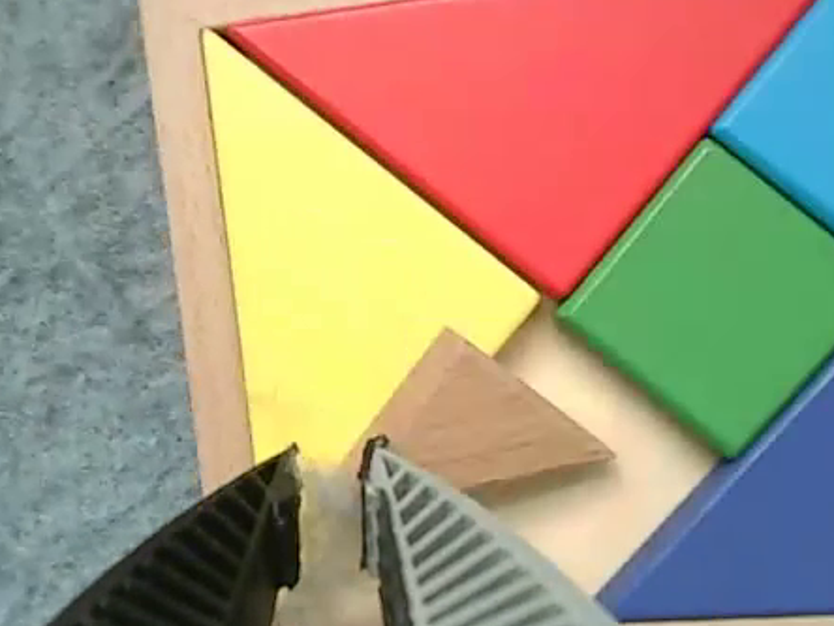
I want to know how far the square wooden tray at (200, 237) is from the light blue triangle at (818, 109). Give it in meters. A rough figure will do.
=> Best guess: 0.10 meters.
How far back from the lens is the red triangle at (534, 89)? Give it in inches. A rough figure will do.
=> Looks like 5 inches.
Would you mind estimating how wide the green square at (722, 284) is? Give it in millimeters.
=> Looks like 35 millimeters.
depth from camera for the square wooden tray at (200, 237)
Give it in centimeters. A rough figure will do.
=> Its depth is about 14 centimeters.
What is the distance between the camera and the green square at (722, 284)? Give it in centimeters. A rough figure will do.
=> It's 13 centimeters away.
